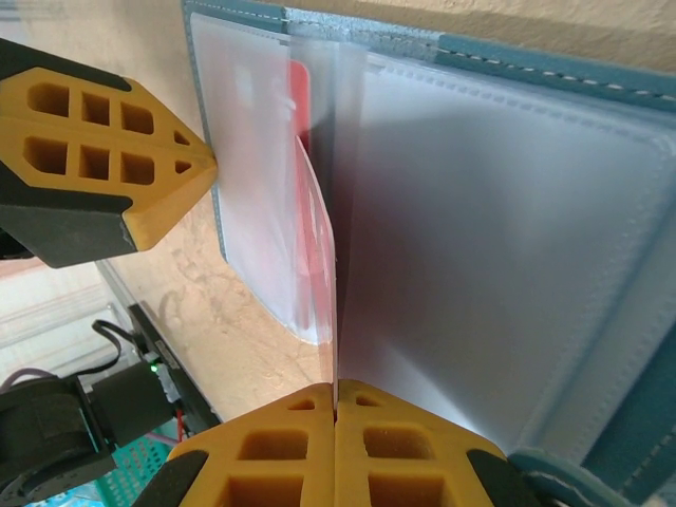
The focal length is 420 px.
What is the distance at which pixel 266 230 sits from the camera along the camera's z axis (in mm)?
141

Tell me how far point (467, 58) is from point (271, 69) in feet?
0.186

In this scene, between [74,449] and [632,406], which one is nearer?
[632,406]

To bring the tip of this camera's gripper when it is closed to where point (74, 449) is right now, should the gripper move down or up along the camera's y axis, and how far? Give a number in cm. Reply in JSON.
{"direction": "down", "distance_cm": 11.5}

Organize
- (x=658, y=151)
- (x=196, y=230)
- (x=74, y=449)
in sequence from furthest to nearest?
(x=74, y=449) → (x=196, y=230) → (x=658, y=151)

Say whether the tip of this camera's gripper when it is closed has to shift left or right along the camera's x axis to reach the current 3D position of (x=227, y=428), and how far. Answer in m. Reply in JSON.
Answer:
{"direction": "left", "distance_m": 0.019}

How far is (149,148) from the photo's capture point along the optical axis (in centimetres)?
13.3

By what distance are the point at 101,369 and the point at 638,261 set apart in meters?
0.433

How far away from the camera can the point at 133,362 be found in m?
0.435

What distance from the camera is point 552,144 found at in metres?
0.065

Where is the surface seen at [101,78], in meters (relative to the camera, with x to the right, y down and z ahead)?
(-0.074, -0.055, 0.131)

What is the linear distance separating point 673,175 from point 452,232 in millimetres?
38

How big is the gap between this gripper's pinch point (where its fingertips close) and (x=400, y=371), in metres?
0.029

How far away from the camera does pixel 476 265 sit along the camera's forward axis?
0.275 feet

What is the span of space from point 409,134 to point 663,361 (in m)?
0.058

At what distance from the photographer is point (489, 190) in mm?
76

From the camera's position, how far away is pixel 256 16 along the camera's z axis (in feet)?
0.366

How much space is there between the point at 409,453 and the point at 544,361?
32mm

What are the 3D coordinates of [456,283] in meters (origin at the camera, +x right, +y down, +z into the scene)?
(0.026, 0.007, 0.090)

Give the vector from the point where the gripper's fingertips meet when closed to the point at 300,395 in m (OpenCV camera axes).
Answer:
(-0.008, -0.005, -0.011)

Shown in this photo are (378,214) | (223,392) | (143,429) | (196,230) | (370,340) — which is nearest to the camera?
(378,214)

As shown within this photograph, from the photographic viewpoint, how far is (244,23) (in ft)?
0.378

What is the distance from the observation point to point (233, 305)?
20.8 centimetres

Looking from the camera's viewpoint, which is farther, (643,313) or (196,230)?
(196,230)

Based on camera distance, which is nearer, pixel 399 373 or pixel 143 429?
pixel 399 373

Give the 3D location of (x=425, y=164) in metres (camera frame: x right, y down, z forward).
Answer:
(0.018, -0.018, 0.085)

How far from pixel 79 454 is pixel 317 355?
273mm
